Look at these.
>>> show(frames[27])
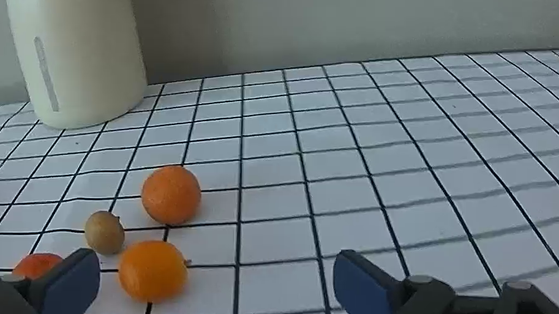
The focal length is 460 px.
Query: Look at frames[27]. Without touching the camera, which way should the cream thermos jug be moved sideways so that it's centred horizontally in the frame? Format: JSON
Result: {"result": "right"}
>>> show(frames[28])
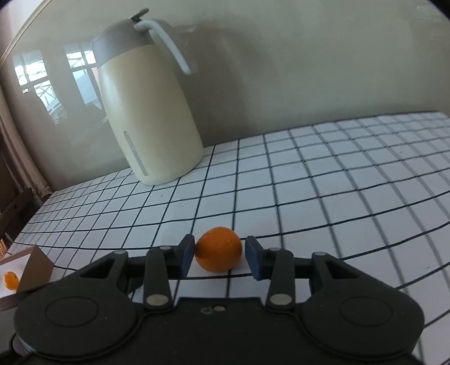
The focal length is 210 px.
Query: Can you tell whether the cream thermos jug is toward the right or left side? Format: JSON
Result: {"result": "left"}
